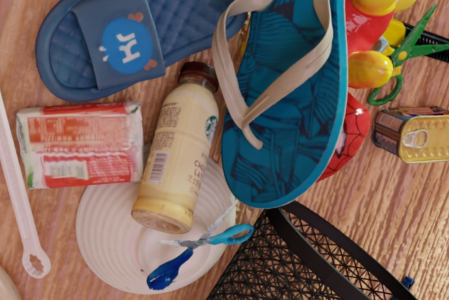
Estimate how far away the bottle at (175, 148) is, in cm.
56.2
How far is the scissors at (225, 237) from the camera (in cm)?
55.3
